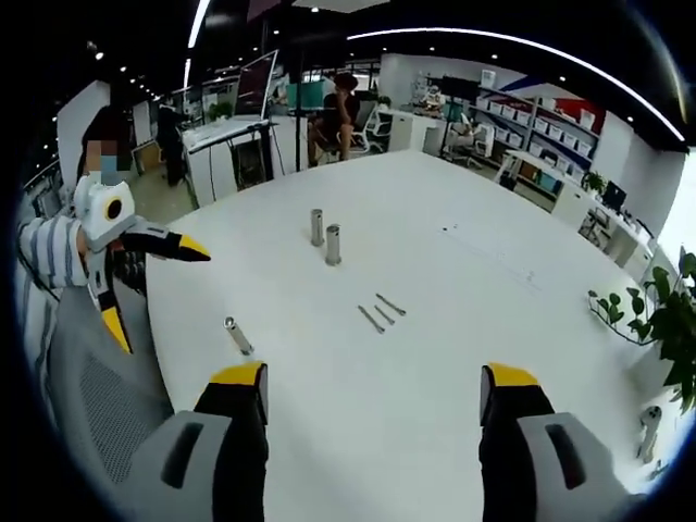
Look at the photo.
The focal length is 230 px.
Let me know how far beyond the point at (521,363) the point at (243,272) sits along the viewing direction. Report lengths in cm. 9.0
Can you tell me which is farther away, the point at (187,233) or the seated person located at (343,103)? seated person located at (343,103)
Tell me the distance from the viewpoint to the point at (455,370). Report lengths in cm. 25.3
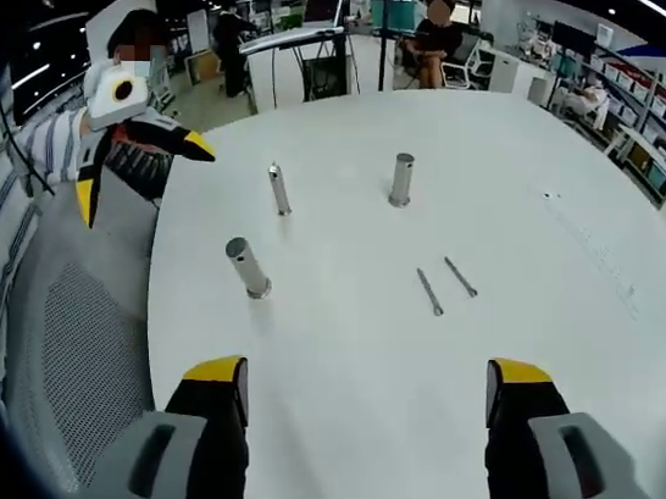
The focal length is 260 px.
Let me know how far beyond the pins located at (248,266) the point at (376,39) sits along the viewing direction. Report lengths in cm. 131.8
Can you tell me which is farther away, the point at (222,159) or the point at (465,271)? point at (222,159)
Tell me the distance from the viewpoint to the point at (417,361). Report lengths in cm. 19.2
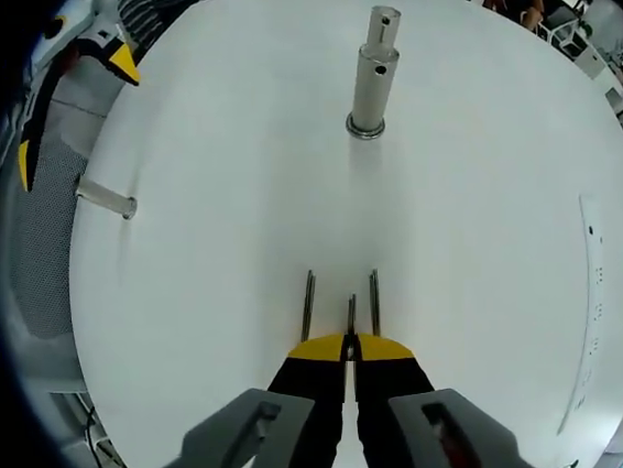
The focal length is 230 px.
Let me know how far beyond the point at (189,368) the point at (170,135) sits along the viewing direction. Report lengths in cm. 3.7
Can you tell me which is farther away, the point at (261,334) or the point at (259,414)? point at (261,334)
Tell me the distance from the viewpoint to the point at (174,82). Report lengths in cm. 17.8
